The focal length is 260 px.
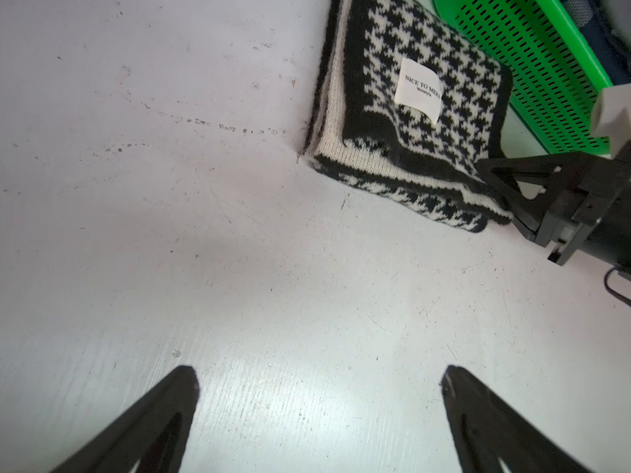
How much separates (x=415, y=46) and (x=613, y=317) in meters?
0.515

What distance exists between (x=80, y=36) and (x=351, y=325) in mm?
279

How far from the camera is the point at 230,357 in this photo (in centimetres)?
19.2

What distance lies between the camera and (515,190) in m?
0.246

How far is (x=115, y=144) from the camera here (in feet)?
0.579

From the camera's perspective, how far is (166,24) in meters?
0.196

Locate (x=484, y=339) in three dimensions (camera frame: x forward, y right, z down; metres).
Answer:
(0.298, 0.190, 0.108)

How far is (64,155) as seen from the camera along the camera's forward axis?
0.543 feet

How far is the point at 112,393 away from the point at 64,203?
0.113 m

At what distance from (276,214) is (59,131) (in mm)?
145

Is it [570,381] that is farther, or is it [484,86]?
[570,381]

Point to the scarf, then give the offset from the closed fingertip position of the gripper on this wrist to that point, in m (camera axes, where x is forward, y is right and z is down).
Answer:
[422,131], offset (0.137, 0.094, -0.136)

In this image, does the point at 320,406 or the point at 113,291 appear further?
the point at 320,406

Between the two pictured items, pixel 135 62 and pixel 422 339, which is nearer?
pixel 135 62

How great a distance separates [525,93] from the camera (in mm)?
333

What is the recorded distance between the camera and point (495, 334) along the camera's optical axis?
12.02 inches

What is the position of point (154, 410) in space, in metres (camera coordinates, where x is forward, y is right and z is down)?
(0.077, -0.046, 0.047)

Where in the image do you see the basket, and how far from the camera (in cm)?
(532, 61), 29.8 cm

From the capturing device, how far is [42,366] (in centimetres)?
15.3
